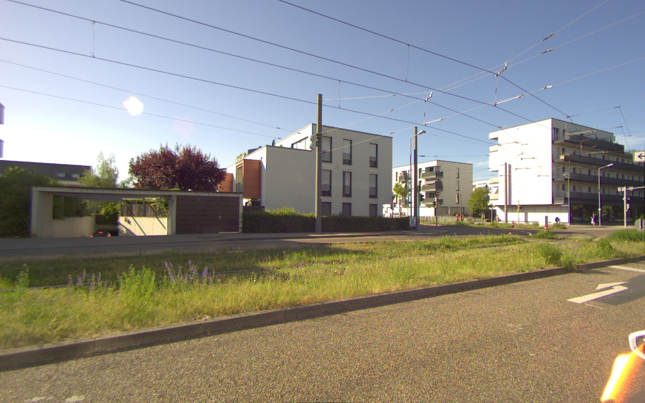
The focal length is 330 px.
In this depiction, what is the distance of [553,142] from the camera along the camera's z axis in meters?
53.5

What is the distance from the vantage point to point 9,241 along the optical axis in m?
14.1

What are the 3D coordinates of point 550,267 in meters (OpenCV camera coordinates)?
(5.40, 1.45, 7.92)

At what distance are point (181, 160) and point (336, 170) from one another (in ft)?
42.9

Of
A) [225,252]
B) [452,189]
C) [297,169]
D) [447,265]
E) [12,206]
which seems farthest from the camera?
[452,189]

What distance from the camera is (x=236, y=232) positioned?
20321mm

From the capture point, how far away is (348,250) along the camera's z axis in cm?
1144

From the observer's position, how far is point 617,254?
10.1m

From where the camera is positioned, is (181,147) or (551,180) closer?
(181,147)

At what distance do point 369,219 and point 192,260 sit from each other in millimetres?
19771

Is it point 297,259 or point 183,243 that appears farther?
point 183,243

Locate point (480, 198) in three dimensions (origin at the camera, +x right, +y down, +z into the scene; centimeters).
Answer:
(3102, -111, 6574)

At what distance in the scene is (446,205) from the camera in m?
76.7

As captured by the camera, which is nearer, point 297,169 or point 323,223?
point 323,223

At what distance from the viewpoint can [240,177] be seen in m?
29.8

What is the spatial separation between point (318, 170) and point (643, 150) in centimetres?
1784

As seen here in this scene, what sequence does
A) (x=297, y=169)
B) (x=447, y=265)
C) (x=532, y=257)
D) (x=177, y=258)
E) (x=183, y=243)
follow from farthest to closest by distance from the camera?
1. (x=297, y=169)
2. (x=183, y=243)
3. (x=177, y=258)
4. (x=532, y=257)
5. (x=447, y=265)

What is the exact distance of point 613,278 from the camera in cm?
722

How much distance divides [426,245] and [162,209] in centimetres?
2097

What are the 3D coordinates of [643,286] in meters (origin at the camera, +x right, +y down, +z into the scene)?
(6.26, 1.57, 6.49)

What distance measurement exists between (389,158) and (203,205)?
1999 centimetres

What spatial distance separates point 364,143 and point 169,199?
744 inches

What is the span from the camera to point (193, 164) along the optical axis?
87.5 ft
